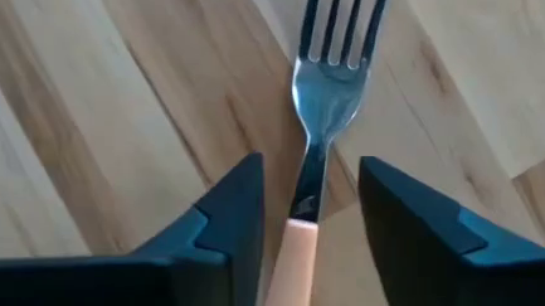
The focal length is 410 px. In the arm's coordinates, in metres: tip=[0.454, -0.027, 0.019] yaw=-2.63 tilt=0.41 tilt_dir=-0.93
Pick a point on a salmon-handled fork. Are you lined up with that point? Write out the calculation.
Salmon-handled fork: pixel (332, 90)
Spot straight below the gripper: (320, 163)
Offset right in the image: about 0.004 m
Offset up in the image: about 0.023 m
Image right, in the arm's axes = (cos(yaw), sin(yaw)) = (cos(-2.63), sin(-2.63)) = (-0.872, -0.490)
Image up, in the arm's axes = (-sin(yaw), cos(yaw)) = (0.490, -0.872)
Move = offset right * image right + offset up * image up = 0.004 * (-0.872, -0.490) + 0.023 * (0.490, -0.872) = (0.008, -0.022) m
Target = tip + move = (0.454, -0.027) + (0.008, -0.022) = (0.462, -0.049) m
Length of the move = sqrt(0.008^2 + (-0.022)^2) = 0.023 m
Lined up (within 0.02 m)? 0.023 >= 0.02, so no
